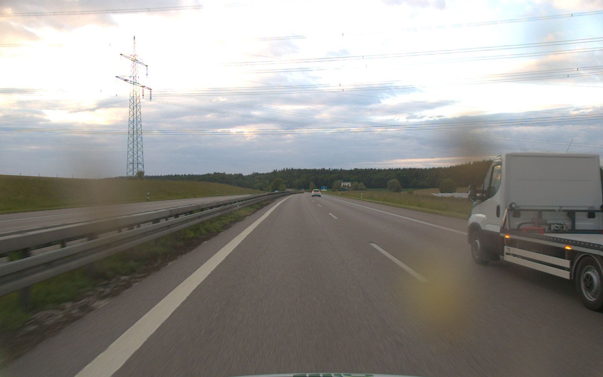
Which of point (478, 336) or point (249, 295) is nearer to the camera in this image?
point (478, 336)

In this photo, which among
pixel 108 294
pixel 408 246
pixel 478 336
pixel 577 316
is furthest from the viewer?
pixel 408 246

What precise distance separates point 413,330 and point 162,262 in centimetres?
614

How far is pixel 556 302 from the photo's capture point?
22.7 ft

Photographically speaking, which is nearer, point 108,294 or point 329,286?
point 108,294

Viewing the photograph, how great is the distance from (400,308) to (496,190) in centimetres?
388

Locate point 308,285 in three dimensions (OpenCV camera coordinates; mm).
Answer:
(38, 1484, 7909)

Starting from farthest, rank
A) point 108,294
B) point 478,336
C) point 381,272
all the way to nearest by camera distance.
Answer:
1. point 381,272
2. point 108,294
3. point 478,336

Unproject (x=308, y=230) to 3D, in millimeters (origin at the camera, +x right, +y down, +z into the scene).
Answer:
(89, 1540, 18304)

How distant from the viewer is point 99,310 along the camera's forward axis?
247 inches

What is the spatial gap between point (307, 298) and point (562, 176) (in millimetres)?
4546

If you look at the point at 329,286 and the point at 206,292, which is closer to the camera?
the point at 206,292

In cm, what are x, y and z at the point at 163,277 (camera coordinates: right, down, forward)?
(-239, 147, 848)

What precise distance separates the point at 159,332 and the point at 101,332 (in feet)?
1.91

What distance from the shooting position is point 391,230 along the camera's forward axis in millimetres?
18626

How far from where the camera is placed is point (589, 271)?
6.77 meters

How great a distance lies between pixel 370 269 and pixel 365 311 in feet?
10.5

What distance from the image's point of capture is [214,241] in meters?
14.3

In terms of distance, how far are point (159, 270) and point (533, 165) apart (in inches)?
265

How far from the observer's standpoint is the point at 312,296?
715cm

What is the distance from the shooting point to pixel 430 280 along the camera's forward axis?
856 centimetres

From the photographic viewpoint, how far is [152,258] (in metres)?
10.6

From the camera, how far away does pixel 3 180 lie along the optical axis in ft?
170
